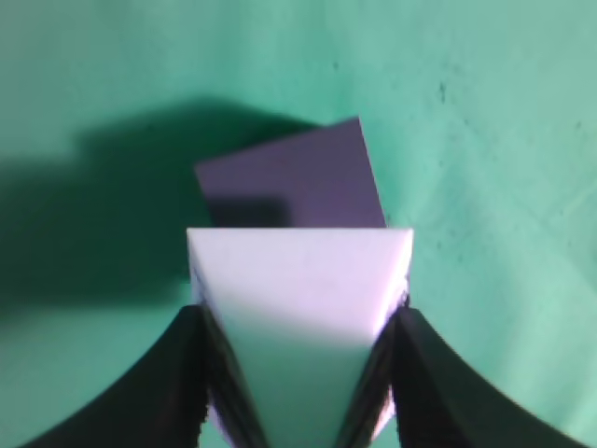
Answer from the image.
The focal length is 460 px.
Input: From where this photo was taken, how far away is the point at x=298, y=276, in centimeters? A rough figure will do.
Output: 11
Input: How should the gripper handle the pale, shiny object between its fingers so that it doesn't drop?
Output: Keep a steady grip from both sides
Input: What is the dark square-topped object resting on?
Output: A green surface
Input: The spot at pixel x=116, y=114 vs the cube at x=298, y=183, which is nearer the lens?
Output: cube at x=298, y=183
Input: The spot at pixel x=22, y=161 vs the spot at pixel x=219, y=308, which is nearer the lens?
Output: spot at pixel x=219, y=308
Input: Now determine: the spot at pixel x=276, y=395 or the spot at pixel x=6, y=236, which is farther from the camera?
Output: spot at pixel x=6, y=236
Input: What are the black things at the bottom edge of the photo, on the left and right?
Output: They are the fingers of the gripper.
